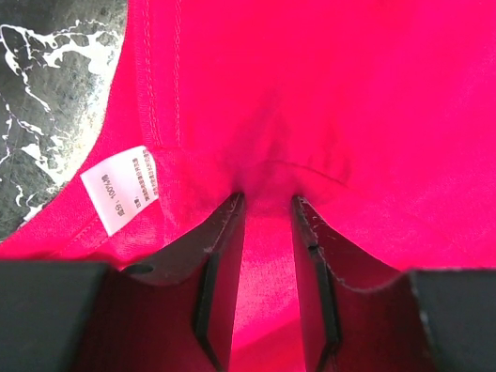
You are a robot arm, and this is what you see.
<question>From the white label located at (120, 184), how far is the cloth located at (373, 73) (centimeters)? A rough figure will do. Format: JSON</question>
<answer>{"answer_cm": 10}</answer>
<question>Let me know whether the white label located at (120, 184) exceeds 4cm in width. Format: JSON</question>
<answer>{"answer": false}</answer>
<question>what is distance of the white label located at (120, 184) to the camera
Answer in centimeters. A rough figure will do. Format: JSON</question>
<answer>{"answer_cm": 14}</answer>
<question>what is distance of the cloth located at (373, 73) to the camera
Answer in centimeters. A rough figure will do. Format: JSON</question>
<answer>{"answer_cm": 13}</answer>
